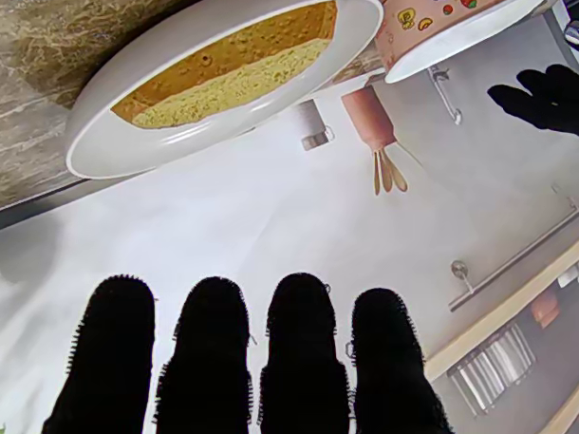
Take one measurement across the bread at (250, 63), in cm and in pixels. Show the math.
Actual size ≈ 15.7 cm
Edges: (128, 120), (334, 24)
Size in pixels = √((334 − 128)² + (120 − 24)²) = 227 px
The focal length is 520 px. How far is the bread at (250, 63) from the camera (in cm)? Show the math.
Distance from the camera = focal length × actual size / size in pixels = 520 × 15.7 / 227 = 36.0 cm
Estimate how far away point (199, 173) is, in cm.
71.6
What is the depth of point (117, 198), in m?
0.66
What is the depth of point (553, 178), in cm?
105.0
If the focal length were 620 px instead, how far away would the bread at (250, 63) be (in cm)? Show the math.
Distance from the camera = focal length × actual size / size in pixels = 620 × 15.7 / 227 = 42.9 cm
